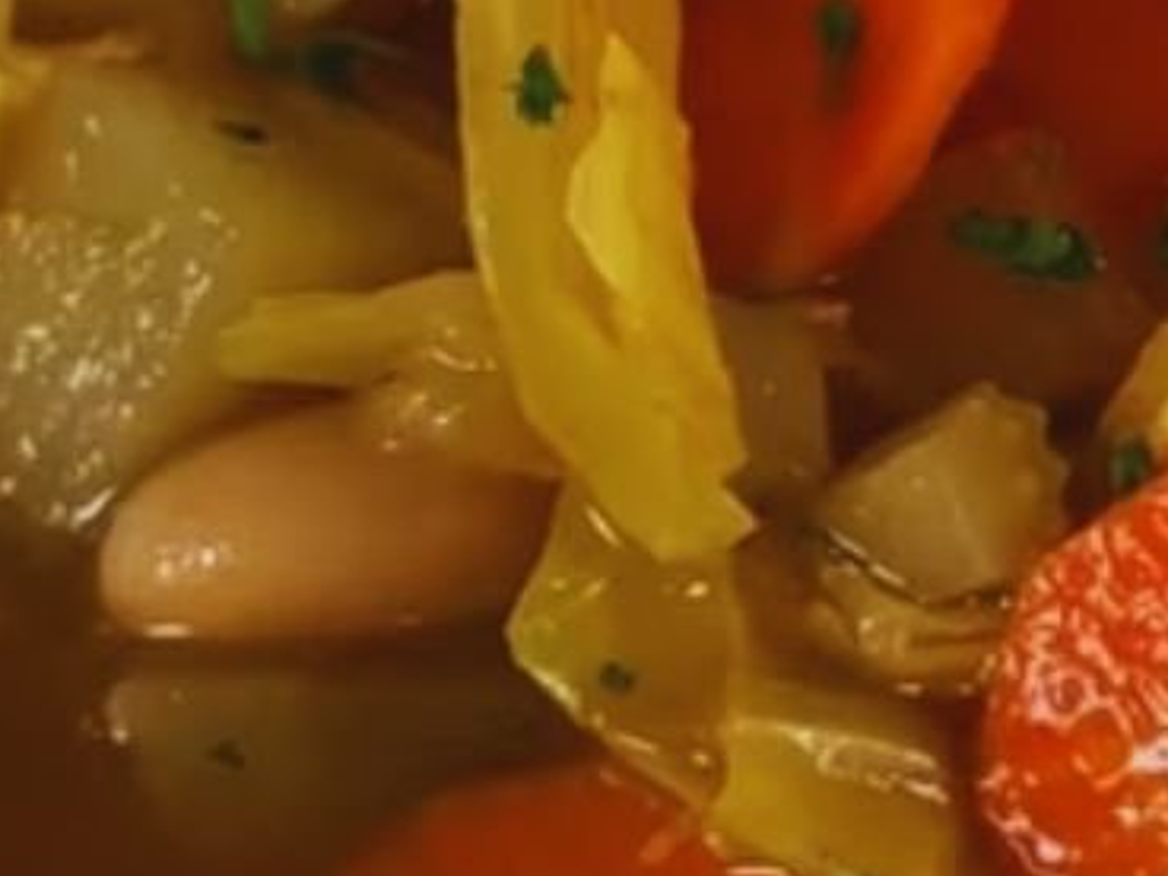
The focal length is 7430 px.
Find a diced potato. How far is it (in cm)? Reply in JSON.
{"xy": [138, 280], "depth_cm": 28.9}
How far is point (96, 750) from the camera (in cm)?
28.2
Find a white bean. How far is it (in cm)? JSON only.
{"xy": [312, 537], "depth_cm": 28.3}
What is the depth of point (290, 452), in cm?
28.5
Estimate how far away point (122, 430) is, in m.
0.289
